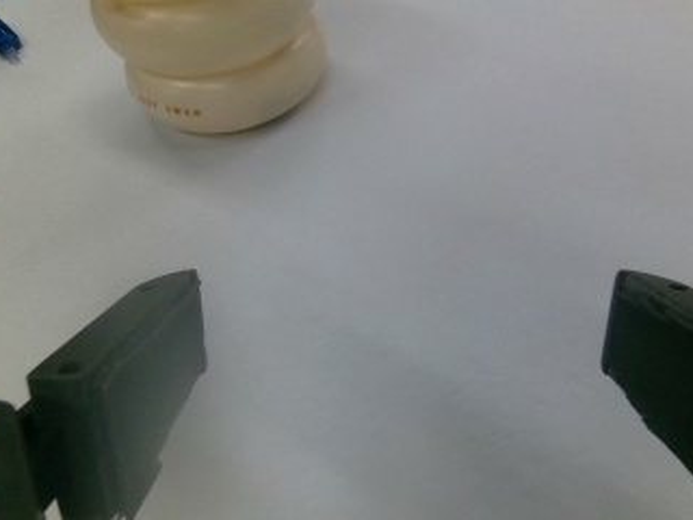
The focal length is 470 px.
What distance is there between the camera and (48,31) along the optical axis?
0.323 metres

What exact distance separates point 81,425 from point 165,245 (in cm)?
14.5

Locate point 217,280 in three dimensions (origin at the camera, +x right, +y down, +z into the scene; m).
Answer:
(-0.050, 0.008, 0.184)

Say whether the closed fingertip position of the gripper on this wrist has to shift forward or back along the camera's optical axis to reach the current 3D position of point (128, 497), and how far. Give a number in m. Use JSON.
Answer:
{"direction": "back", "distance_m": 0.044}

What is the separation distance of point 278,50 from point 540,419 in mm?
183

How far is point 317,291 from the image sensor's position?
17.6cm

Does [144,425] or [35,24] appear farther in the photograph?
[35,24]

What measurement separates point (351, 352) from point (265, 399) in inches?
1.27

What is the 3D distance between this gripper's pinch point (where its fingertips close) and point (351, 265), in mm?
70

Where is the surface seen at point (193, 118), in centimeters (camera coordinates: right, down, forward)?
(-7.0, -6.5, 21.8)

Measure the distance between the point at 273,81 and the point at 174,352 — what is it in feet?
0.542

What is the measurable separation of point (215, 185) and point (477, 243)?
11.9 cm

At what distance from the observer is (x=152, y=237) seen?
20.1 centimetres

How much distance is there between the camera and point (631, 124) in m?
0.210

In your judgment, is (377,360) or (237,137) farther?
(237,137)

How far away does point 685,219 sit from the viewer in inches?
6.92

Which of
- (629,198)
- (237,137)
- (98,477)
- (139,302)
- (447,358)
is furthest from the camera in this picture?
(237,137)

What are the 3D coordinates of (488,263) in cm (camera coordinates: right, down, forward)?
(5.3, 0.1, 17.5)

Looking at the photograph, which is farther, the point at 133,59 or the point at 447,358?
the point at 133,59

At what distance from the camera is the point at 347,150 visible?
22.0 centimetres

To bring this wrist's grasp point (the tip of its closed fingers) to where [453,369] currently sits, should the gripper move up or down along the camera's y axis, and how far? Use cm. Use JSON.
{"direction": "down", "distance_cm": 2.9}

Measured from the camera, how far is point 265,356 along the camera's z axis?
6.40 inches

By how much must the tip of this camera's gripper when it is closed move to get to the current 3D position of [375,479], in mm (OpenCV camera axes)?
(-4, 57, 24)

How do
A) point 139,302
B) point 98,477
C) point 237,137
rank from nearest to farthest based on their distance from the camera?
point 98,477 → point 139,302 → point 237,137

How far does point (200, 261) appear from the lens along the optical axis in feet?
0.625

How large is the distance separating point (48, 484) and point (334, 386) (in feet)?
0.320

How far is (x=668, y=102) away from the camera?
21.5cm
